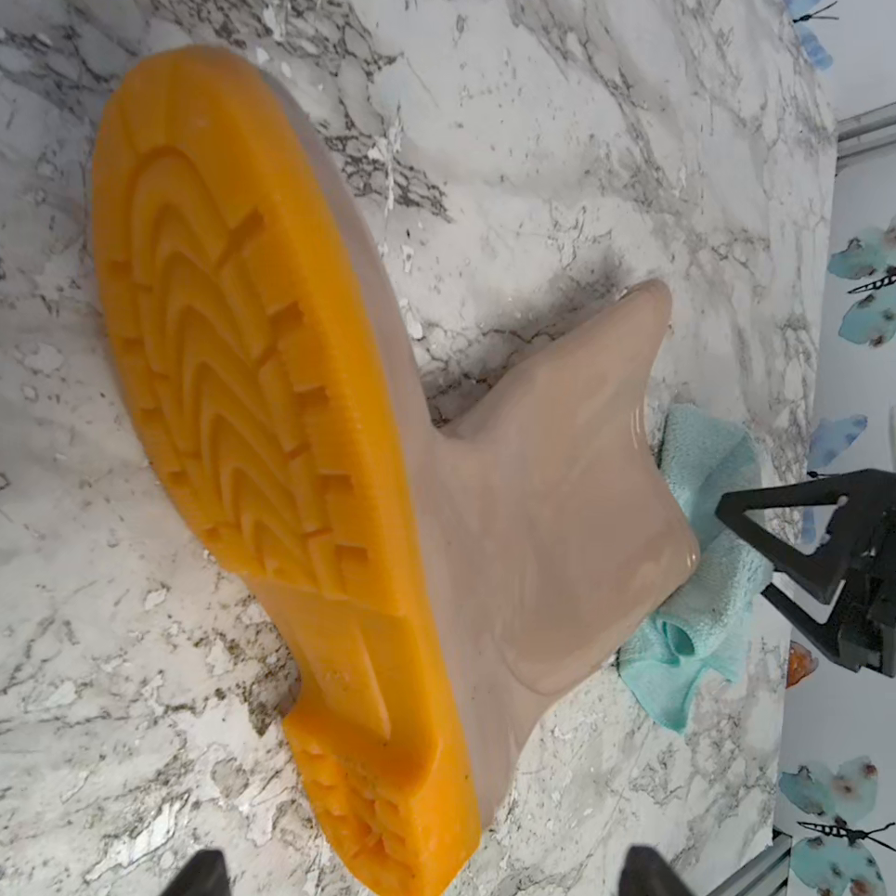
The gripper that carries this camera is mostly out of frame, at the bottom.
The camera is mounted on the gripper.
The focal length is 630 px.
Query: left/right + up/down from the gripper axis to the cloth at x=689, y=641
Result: Right: 17.4 centimetres and down: 15.5 centimetres.
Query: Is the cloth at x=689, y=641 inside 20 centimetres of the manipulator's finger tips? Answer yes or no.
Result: No.
